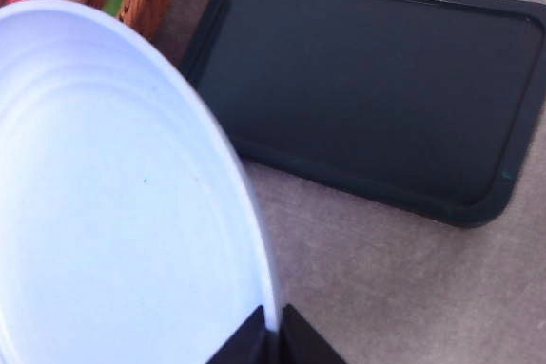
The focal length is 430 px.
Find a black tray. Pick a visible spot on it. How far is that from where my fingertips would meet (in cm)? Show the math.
Where the fingertips would meet: at (276, 318), depth ≈ 12.3 cm
Black tray: at (399, 97), depth ≈ 30.6 cm
Forward = object depth - fingertip depth = 30.6 - 12.3 = 18.3 cm
Right of the fingertips ≈ 8.9 cm
Down from the fingertips ≈ -11.4 cm
Straight-line distance = √(forward² + right² + down²) = √(18.3² + 8.9² + (-11.4)²) = 23.3 cm
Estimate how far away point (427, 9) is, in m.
0.316
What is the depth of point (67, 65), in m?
0.142
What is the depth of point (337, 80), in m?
0.323
